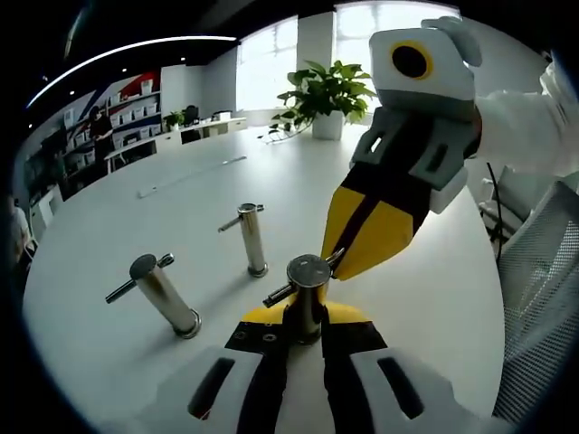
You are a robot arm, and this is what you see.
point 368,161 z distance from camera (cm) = 11.4
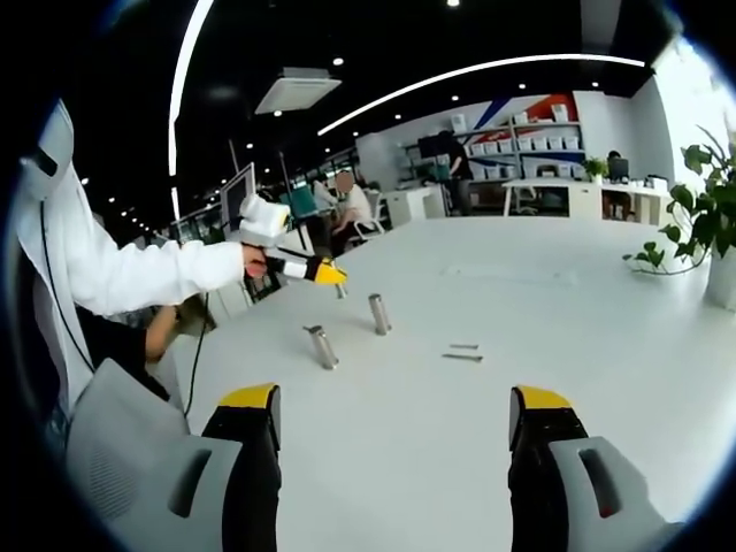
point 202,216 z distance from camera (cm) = 403.2
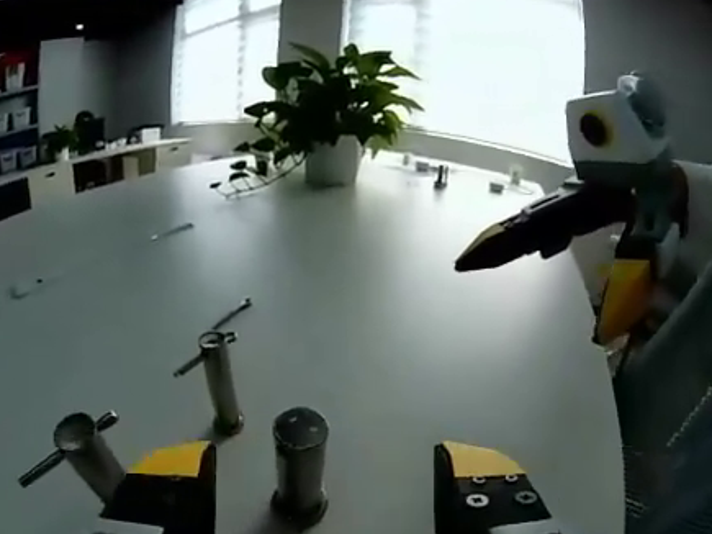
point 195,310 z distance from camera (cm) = 28.3
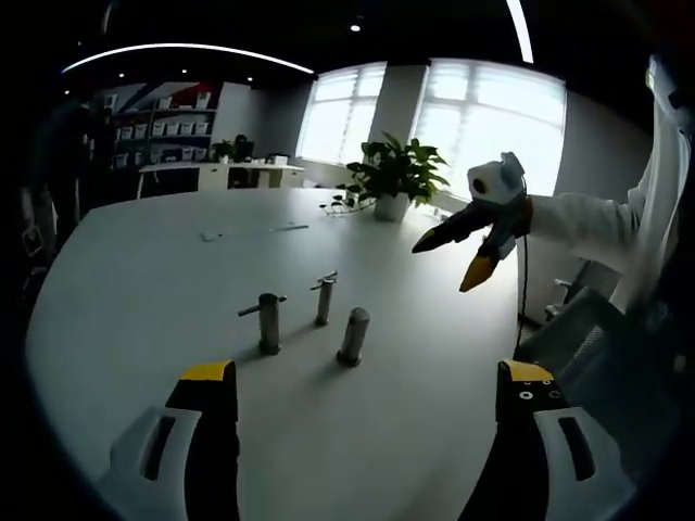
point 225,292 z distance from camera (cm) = 28.3
